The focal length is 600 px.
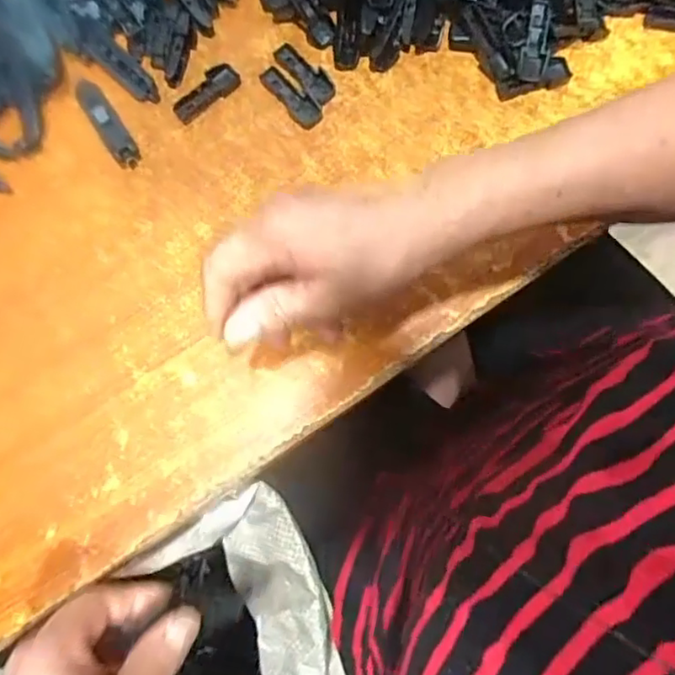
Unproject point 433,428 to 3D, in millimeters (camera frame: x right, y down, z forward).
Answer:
(86, 82, 538)

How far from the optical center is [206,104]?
417mm

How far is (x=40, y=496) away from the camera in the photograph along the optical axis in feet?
1.207

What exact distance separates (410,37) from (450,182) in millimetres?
187

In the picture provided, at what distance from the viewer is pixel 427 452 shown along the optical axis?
1.743 ft

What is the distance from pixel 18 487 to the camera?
1.213ft

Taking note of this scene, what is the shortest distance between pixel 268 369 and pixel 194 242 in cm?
10.0

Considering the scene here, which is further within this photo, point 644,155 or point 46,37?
point 46,37

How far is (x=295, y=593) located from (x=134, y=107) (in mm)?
377

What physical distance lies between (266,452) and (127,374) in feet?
0.333

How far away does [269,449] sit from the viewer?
0.371 meters

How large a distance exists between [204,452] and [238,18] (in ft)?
1.007

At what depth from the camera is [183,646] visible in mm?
299

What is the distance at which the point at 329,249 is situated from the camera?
27.5 cm

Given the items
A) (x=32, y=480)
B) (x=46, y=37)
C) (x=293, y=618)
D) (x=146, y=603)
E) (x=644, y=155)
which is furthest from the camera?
(x=293, y=618)

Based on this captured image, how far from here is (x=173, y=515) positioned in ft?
1.190

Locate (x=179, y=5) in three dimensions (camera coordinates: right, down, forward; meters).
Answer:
(-0.112, -0.235, 0.426)

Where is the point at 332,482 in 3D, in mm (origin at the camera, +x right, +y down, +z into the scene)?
(-4, 125, 519)

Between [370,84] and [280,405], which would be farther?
[370,84]

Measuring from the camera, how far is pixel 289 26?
0.427 meters

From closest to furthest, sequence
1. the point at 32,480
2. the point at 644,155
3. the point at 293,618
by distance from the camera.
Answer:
the point at 644,155, the point at 32,480, the point at 293,618

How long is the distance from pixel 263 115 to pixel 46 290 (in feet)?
0.612
